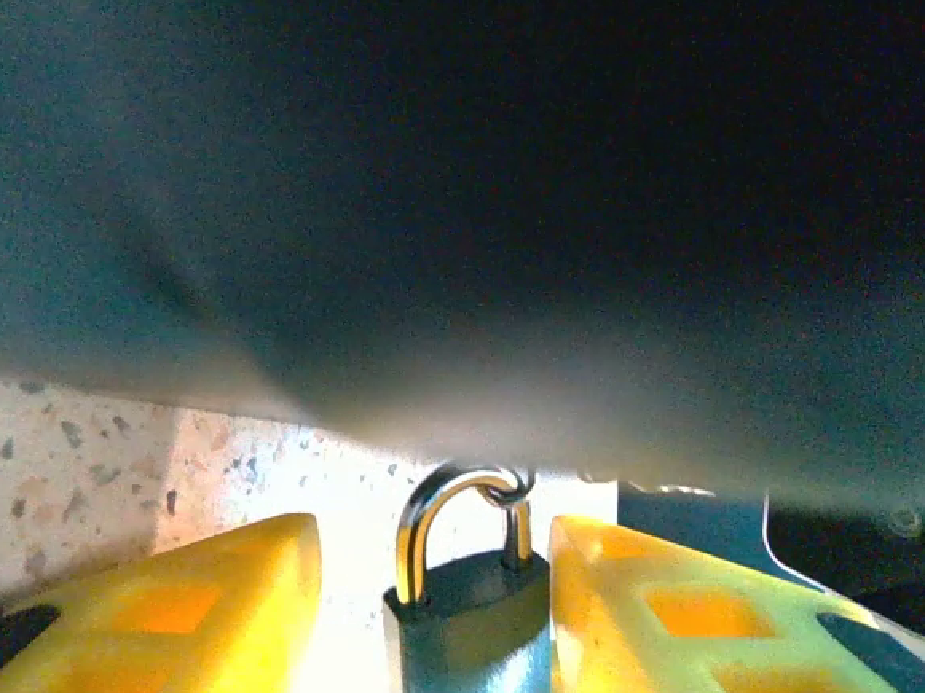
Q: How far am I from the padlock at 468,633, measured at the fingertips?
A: 0.5 in
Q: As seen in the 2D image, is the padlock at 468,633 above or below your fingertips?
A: below
